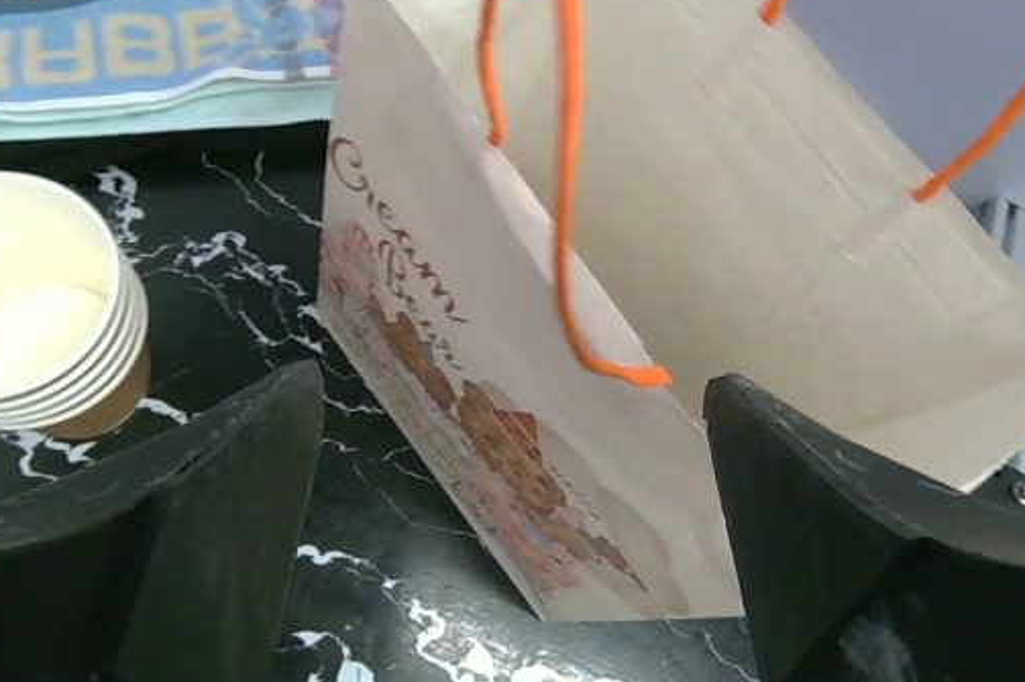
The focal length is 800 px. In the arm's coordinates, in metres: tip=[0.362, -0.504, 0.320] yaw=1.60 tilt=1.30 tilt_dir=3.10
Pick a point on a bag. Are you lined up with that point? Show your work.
Bag: at (744, 226)
Spot straight below the gripper: (378, 553)
Error right in the image ≈ 0.109 m
Error up in the image ≈ 0.099 m
Image right, in the arm's axes = (cos(yaw), sin(yaw)) = (cos(1.60), sin(1.60)) = (-0.029, 1.000)
Image up, in the arm's axes = (-sin(yaw), cos(yaw)) = (-1.000, -0.029)
Move = error right * image right + error up * image up = 0.109 * (-0.029, 1.000) + 0.099 * (-1.000, -0.029) = (-0.102, 0.106) m
New position = tip + move = (0.362, -0.504) + (-0.102, 0.106) = (0.260, -0.398) m
Distance to move = sqrt((-0.102)^2 + 0.106^2) = 0.147 m
Lined up (within 0.02 m)? 0.147 >= 0.02, so no
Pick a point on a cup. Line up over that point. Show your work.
Cup: at (11, 310)
Spot straight below the gripper: (378, 553)
Error right in the image ≈ -0.175 m
Error up in the image ≈ 0.090 m
Image right, in the arm's axes = (cos(yaw), sin(yaw)) = (cos(1.60), sin(1.60)) = (-0.029, 1.000)
Image up, in the arm's axes = (-sin(yaw), cos(yaw)) = (-1.000, -0.029)
Move = error right * image right + error up * image up = -0.175 * (-0.029, 1.000) + 0.090 * (-1.000, -0.029) = (-0.085, -0.178) m
New position = tip + move = (0.362, -0.504) + (-0.085, -0.178) = (0.277, -0.682) m
Distance to move = sqrt((-0.085)^2 + (-0.178)^2) = 0.197 m
Lined up already (within 0.02 m)? 0.197 >= 0.02, so no
